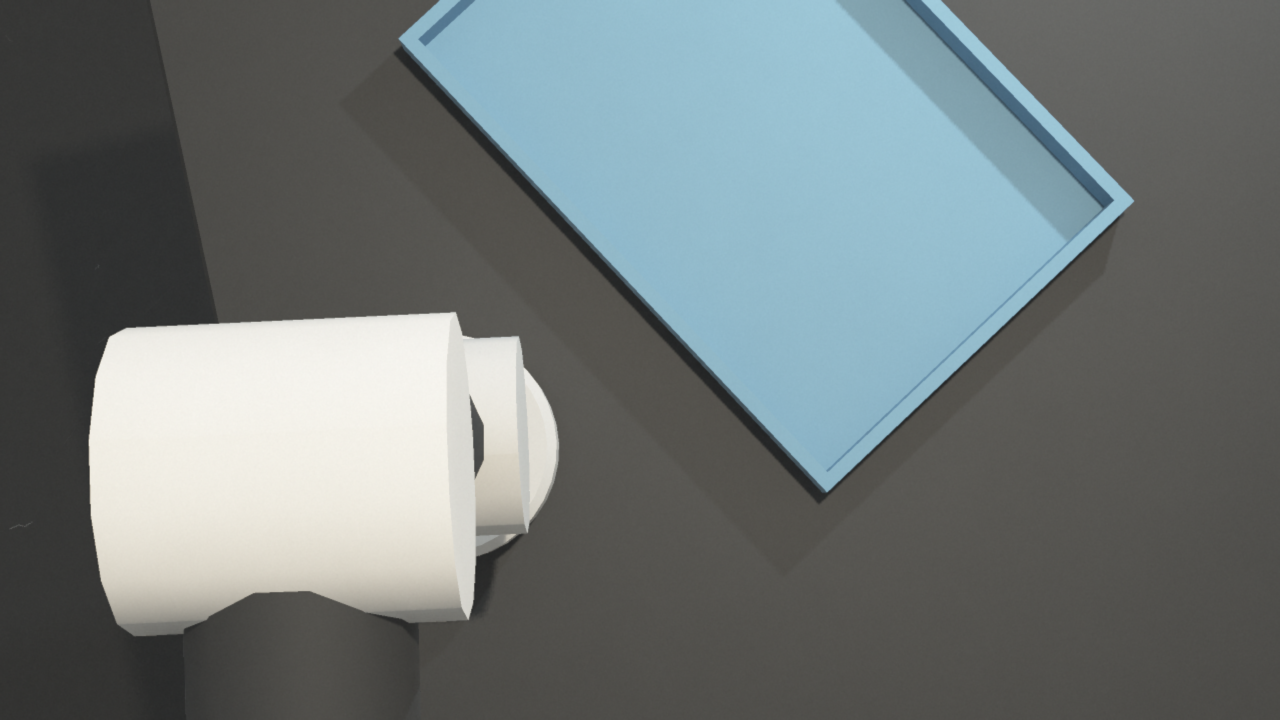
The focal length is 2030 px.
Prompt: The spot at pixel (694, 105) vs the spot at pixel (181, 671): is the first one farther from the camera?
Response: No

Prompt: From where this photo was taken, how far away is the tray at pixel (786, 185) in cm? Number only.
Response: 92.2

Prompt: Is the camera more than 200 centimetres away from the spot at pixel (698, 253)?
Response: No

Prompt: Let me know the depth of the spot at pixel (376, 411). Report lengths in cm. Number only.
Response: 46.7

